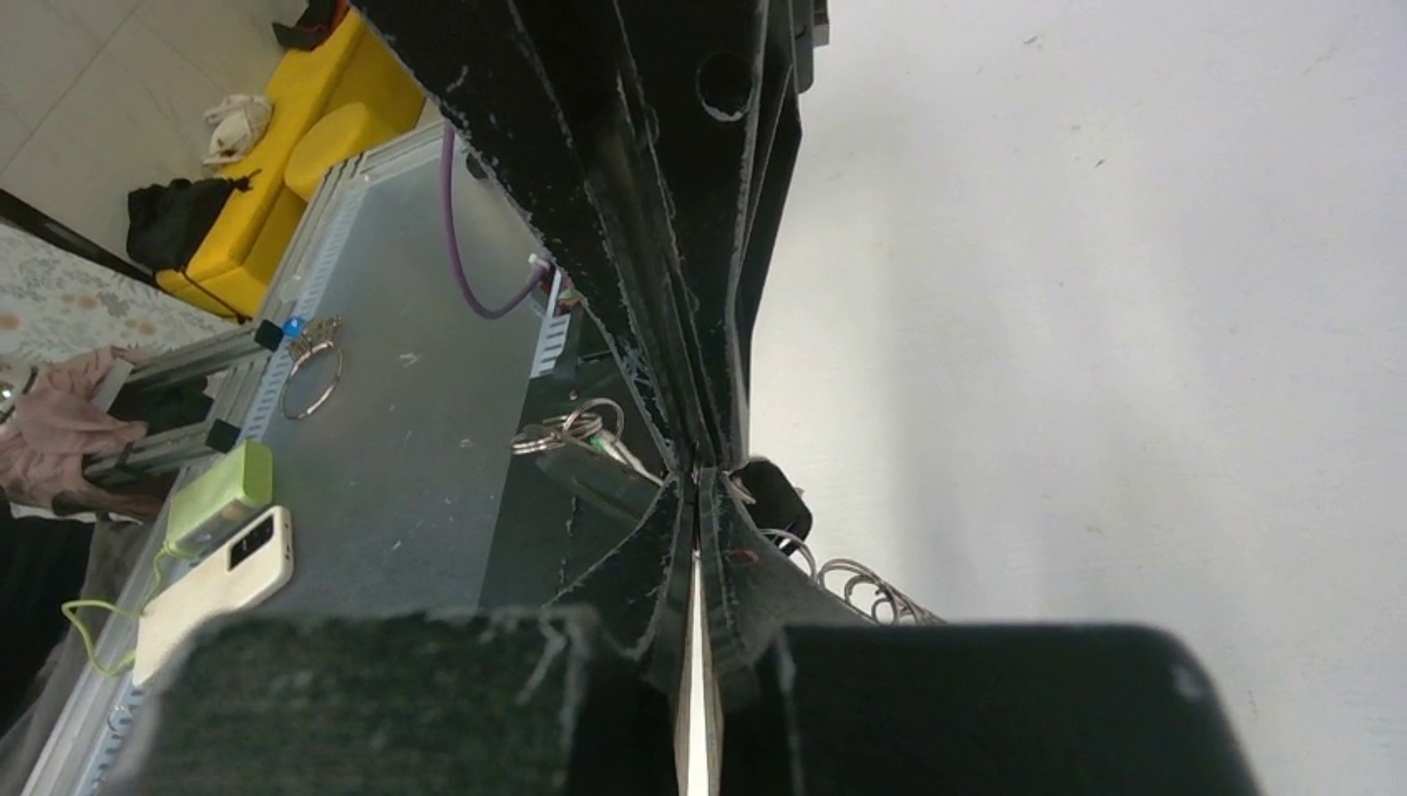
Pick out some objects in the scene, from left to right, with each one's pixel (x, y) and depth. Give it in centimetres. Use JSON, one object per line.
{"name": "pink cloth", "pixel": [48, 435], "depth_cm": 77.7}
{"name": "black bag", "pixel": [168, 224], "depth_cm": 216.0}
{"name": "green box", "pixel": [223, 499], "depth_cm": 61.7}
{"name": "white cloth", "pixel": [239, 121], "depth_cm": 237.8}
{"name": "white power bank", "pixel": [248, 569], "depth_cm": 58.0}
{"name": "yellow plastic stool", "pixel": [347, 131], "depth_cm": 219.9}

